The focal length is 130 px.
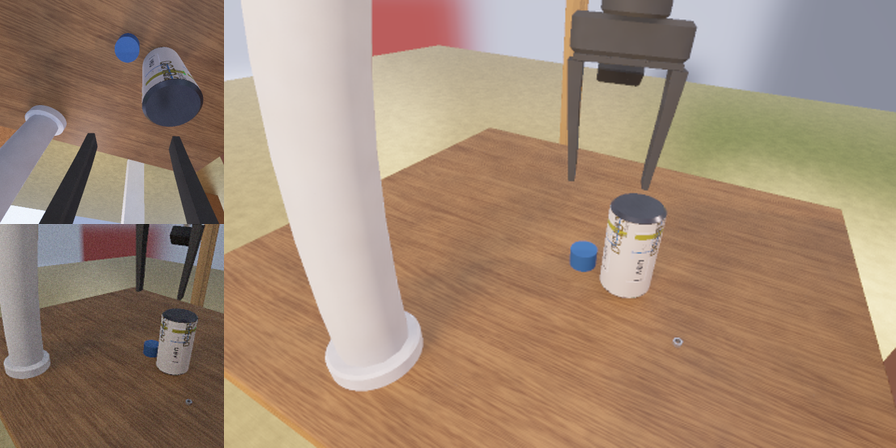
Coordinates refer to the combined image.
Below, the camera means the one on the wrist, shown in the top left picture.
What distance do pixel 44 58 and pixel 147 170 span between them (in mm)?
1817

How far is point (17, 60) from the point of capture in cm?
28.2

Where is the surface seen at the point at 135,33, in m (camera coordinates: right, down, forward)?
(0.041, -0.124, 0.204)

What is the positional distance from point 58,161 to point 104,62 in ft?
6.420

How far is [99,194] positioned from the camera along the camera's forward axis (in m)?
2.529

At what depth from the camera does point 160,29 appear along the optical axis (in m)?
0.192

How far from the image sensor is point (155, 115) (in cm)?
14.8

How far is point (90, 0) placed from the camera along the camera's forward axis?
192 mm

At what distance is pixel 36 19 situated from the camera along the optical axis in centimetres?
22.7

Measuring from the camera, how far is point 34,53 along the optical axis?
0.872 feet

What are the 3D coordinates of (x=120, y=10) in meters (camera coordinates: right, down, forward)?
(0.015, -0.148, 0.190)

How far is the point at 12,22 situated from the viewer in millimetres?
238

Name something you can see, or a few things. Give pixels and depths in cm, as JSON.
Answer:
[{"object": "cap", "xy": [127, 47], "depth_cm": 19.7}, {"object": "can", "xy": [169, 89], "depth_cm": 12.4}]
